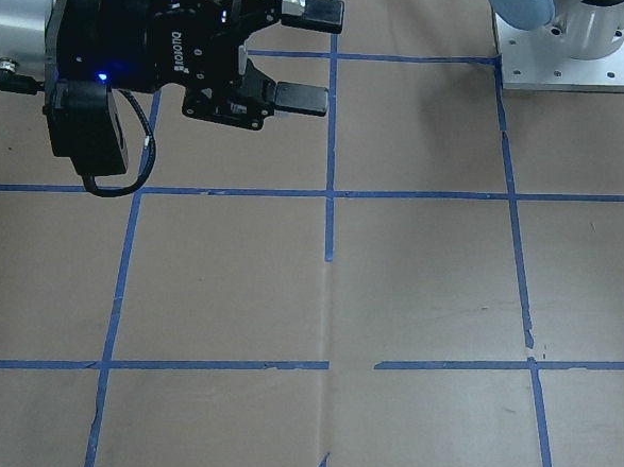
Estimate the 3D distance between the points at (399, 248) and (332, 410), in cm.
22.6
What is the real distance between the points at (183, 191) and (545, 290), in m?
0.479
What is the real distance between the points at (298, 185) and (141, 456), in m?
0.387
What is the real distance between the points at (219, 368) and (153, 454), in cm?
11.4
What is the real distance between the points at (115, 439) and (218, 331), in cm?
16.1
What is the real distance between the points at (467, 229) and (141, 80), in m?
0.547
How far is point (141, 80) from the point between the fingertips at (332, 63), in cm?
12.6
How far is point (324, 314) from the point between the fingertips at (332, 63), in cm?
42.7
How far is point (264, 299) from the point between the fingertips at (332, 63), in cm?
44.1
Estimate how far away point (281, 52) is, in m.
1.090
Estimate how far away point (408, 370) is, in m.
0.850
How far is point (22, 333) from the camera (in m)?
0.858
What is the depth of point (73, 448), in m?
0.793
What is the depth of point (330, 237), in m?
0.940
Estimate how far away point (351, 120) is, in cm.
102.8
